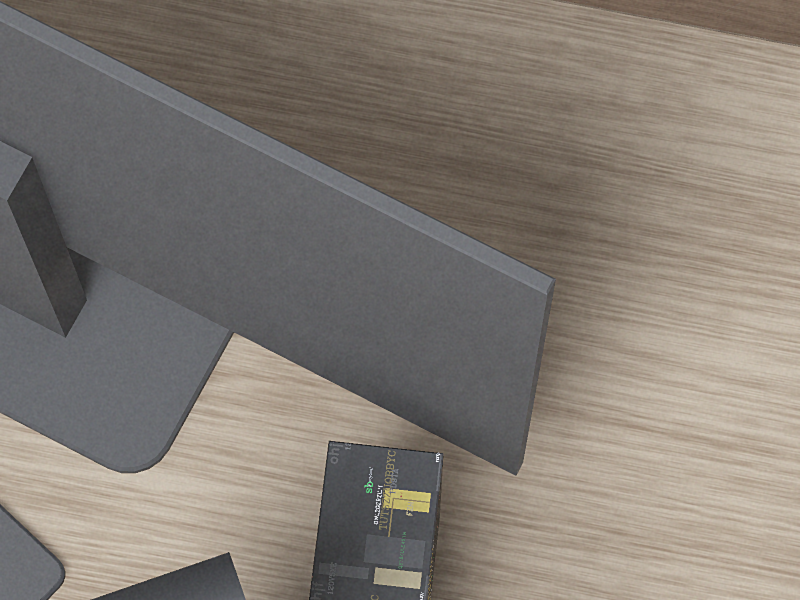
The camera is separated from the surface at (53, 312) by 1.7 meters.
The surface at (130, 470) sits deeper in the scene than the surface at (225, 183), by 0.4 meters.
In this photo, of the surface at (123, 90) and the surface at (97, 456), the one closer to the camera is the surface at (123, 90).
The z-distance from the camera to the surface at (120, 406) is 1.8 meters.
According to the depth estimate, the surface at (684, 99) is 1.8 meters from the camera.
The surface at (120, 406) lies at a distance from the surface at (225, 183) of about 0.4 meters.
